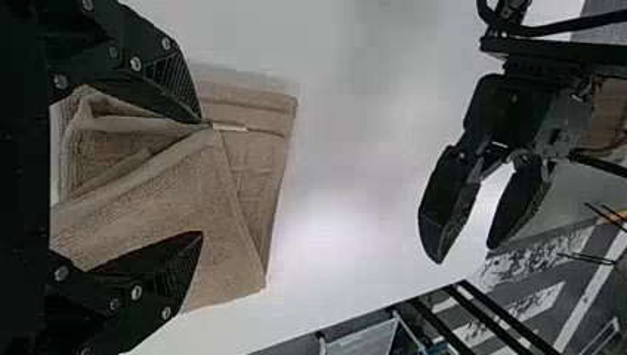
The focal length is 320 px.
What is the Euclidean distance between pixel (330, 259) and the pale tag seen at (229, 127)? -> ~231 mm
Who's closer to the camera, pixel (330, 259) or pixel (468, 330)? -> Pixel (330, 259) is nearer the lens.
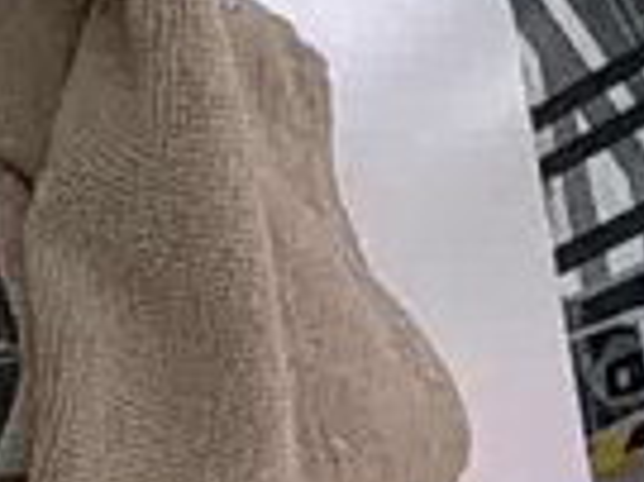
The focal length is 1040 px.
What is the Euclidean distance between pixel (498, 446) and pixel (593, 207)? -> ~4124 mm
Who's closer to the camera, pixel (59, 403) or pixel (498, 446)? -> Pixel (59, 403) is nearer the lens.
